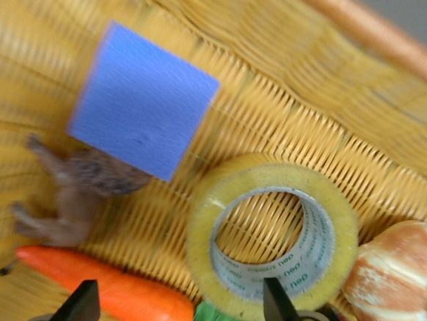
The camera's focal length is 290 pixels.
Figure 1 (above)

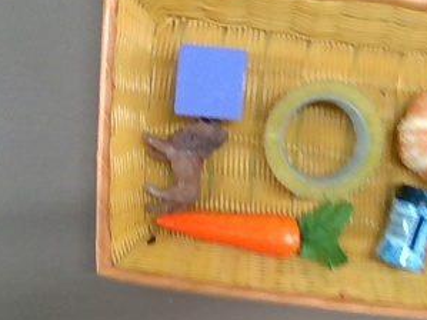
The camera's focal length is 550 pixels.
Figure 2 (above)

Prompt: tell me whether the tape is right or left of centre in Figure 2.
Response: right

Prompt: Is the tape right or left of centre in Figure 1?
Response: right

